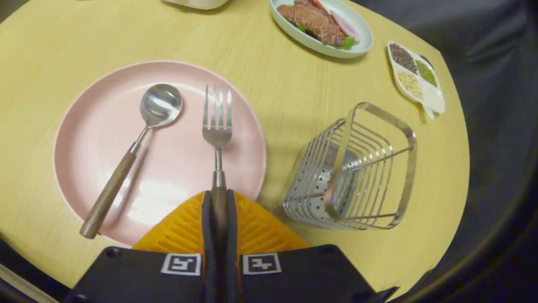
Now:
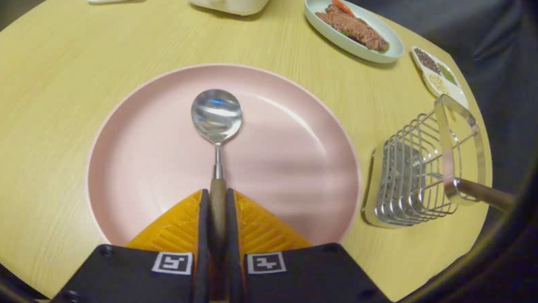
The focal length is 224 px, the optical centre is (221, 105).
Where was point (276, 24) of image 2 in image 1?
[237, 17]
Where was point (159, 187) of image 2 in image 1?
[106, 163]
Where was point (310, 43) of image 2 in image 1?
[267, 37]
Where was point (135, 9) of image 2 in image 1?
[113, 4]
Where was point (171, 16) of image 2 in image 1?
[141, 11]
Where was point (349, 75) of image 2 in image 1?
[300, 70]
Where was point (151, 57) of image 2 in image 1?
[116, 54]
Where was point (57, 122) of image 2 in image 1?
[41, 110]
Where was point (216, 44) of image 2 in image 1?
[173, 40]
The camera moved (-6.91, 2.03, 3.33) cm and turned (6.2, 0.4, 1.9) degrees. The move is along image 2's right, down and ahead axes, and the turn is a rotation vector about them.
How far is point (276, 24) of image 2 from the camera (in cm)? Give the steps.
Same point in image 1: (237, 17)
Lens distortion: too large to triangulate
Depth ≈ 33.2 cm
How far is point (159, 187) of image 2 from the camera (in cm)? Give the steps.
Same point in image 1: (106, 163)
Lens distortion: too large to triangulate
Depth ≈ 16.1 cm
